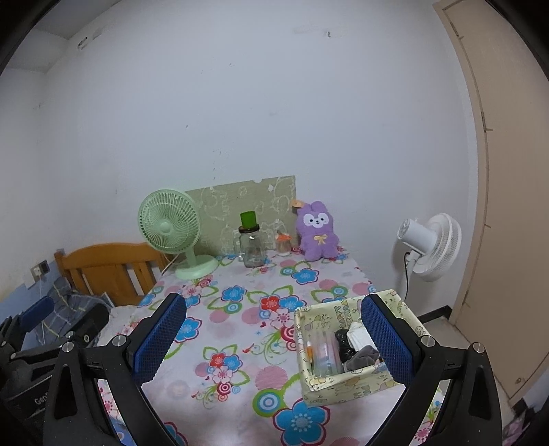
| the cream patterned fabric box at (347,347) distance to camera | 306 mm |
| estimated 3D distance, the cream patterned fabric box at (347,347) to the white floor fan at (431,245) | 609 mm |
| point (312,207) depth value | 765 mm |
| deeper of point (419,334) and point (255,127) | point (255,127) |
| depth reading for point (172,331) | 87 mm |
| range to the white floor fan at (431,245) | 646 mm |
